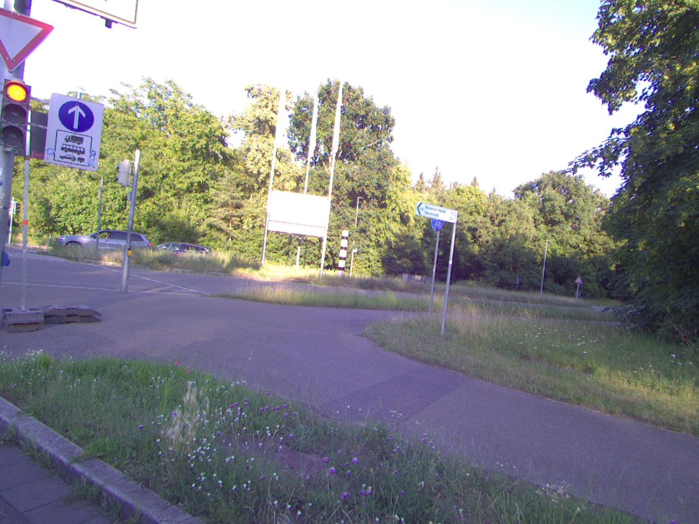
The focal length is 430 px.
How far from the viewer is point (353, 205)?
53832mm

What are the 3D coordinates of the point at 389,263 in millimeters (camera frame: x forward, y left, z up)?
(50863, -4727, -130)

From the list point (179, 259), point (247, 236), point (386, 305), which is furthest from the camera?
point (247, 236)

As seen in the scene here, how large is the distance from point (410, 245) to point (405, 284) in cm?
2718

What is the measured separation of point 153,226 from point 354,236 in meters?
19.5

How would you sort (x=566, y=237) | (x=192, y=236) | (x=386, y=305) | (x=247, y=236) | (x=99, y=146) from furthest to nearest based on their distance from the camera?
1. (x=566, y=237)
2. (x=247, y=236)
3. (x=192, y=236)
4. (x=386, y=305)
5. (x=99, y=146)

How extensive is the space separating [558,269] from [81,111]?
73.0m

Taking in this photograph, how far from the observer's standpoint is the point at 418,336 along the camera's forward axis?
8.37m

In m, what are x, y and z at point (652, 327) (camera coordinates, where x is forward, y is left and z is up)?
(12.43, -9.18, -1.90)

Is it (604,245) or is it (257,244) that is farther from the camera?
(604,245)

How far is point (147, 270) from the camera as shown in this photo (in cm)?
1921

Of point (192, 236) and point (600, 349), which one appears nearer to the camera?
point (600, 349)

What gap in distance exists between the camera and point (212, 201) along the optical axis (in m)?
50.8

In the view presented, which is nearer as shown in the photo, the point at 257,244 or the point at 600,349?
the point at 600,349

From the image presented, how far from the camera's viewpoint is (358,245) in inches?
1899

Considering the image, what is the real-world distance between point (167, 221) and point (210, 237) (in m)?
4.11

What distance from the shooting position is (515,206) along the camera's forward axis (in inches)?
2456

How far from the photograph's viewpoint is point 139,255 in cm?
1951

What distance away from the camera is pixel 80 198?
39.9 meters

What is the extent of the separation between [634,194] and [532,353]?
4300 millimetres

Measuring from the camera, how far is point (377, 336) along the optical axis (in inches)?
317

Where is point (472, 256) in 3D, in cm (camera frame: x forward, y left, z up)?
(6315, -1829, 81)

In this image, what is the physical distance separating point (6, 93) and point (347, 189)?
137ft
